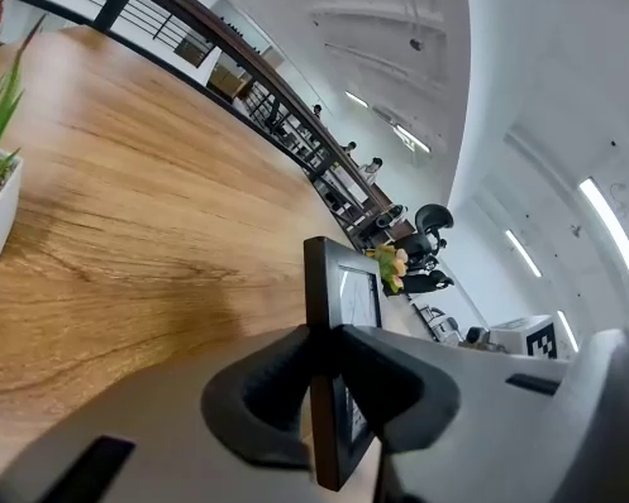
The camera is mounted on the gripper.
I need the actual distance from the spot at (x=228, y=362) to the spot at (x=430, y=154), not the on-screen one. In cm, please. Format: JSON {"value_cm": 568.7}
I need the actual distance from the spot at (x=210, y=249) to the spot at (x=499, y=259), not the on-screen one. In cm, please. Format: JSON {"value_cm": 579.2}
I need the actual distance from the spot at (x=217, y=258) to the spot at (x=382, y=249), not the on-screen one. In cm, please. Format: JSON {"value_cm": 29.3}
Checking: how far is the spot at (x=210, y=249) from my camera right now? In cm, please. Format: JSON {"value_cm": 19.6}
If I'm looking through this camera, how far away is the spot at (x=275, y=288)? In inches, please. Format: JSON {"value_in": 9.6}
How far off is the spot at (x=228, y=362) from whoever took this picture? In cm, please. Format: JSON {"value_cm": 6.8}
